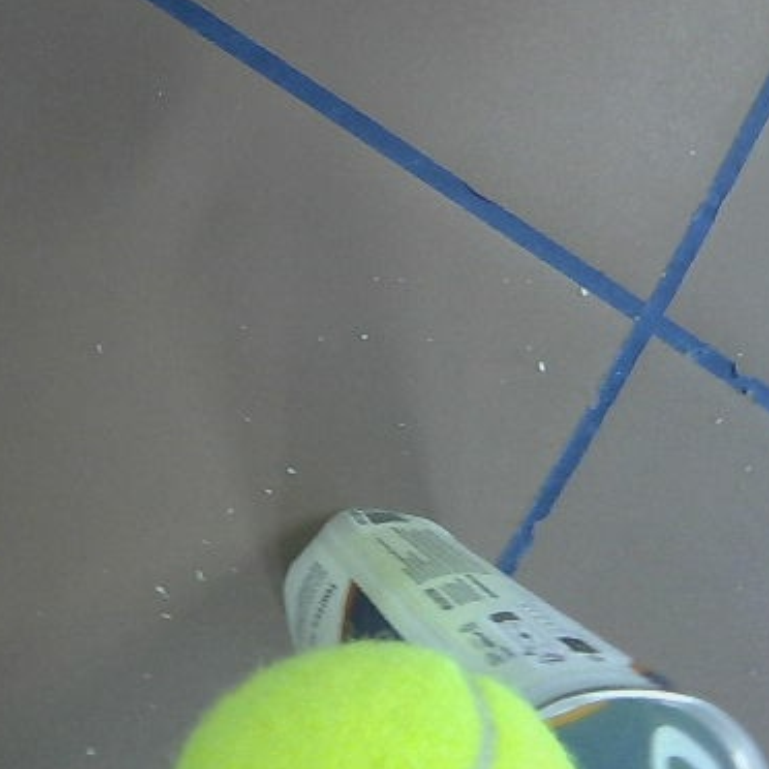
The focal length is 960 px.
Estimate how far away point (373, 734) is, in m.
0.16
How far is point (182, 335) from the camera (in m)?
0.38
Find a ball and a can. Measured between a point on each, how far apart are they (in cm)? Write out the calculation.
Ball: at (358, 728), depth ≈ 15.8 cm
Can: at (658, 753), depth ≈ 20.9 cm
Gap in the image plane ≈ 7.4 cm
Depth gap = 20.9 − 15.8 = 5.1 cm
Total distance = √(gap in the image plane² + depth gap²) = √(7.4² + 5.1²) = 9.0 cm
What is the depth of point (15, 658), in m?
0.37
